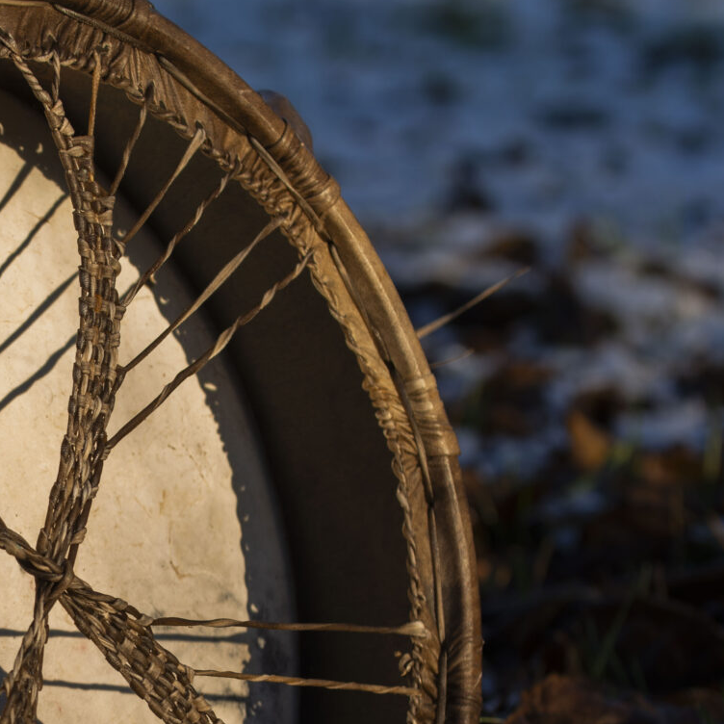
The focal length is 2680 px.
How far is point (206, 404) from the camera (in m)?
1.016
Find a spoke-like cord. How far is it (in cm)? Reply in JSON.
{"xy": [289, 625], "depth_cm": 94.0}
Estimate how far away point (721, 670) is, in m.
1.261
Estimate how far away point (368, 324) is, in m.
0.980
